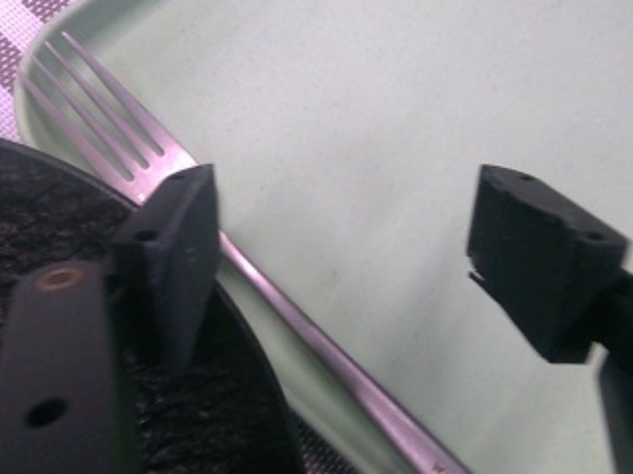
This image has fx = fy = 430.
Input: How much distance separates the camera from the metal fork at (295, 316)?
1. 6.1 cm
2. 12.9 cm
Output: 2
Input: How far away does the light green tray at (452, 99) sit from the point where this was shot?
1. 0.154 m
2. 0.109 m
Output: 1
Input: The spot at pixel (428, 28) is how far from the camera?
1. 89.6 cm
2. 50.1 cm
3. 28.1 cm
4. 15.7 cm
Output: 4
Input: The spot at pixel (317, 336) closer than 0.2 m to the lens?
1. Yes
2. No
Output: 1
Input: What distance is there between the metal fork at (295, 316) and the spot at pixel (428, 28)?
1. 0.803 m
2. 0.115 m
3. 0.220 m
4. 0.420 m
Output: 2
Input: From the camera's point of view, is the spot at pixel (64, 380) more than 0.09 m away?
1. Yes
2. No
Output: 2
